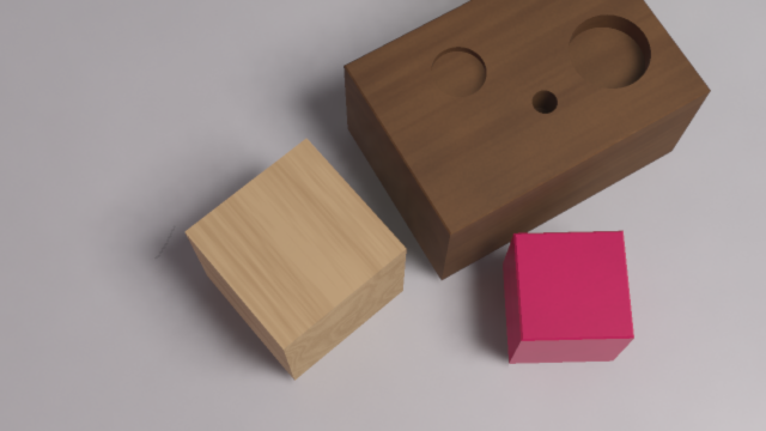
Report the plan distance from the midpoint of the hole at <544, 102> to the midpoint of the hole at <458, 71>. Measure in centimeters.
approximately 3 cm
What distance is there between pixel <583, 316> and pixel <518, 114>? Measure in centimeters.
approximately 6 cm
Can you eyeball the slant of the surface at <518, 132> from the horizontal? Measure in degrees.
approximately 0°
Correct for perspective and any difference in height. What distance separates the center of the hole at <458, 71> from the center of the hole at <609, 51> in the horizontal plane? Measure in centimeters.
approximately 5 cm
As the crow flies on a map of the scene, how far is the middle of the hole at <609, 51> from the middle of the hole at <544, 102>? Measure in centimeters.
approximately 3 cm
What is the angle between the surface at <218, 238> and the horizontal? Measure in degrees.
approximately 0°
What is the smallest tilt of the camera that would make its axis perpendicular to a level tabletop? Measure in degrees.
approximately 19°
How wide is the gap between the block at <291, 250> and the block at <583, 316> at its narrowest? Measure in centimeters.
approximately 3 cm
